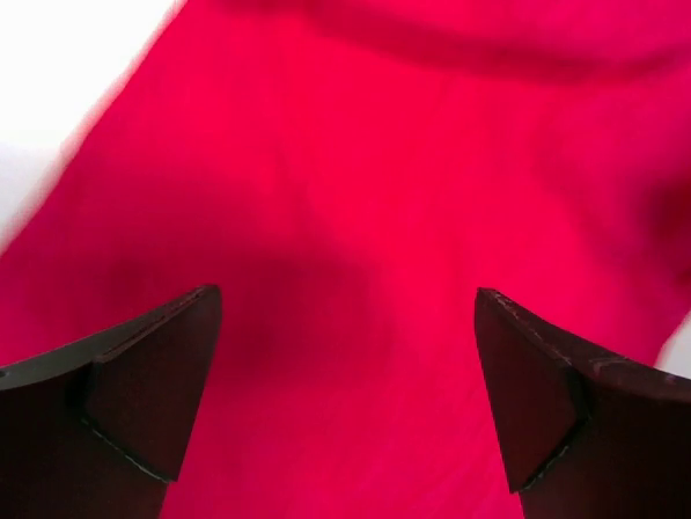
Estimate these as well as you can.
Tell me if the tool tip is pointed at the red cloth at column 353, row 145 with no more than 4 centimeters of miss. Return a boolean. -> true
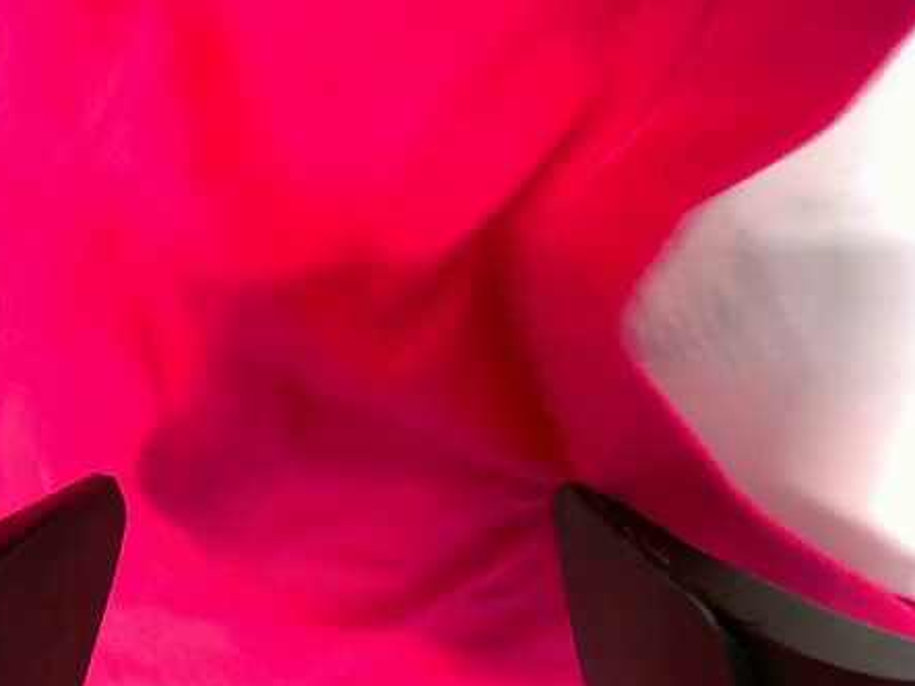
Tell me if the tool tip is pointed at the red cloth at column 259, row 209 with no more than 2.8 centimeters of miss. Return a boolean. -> false
